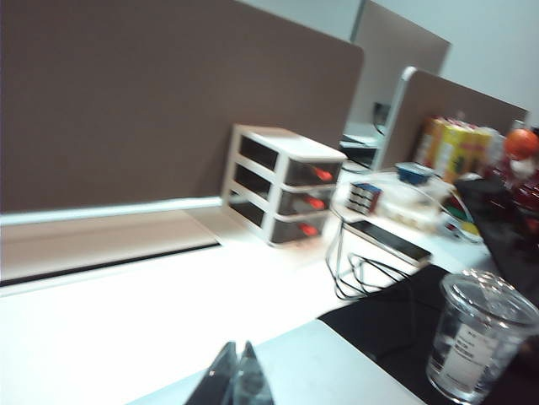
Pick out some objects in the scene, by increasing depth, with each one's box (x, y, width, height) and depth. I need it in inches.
1. clear plastic cup: [426, 270, 113, 134], 13.5 in
2. black desk mat: [319, 265, 220, 140], 18.5 in
3. gray partition panel: [1, 0, 361, 213], 19.8 in
4. black cable: [325, 207, 116, 157], 21.3 in
5. white drawer organizer: [222, 124, 124, 121], 23.1 in
6. black smartphone: [345, 220, 86, 47], 27.9 in
7. gray partition panel: [373, 68, 155, 102], 40.9 in
8. gray partition panel: [349, 0, 102, 124], 51.0 in

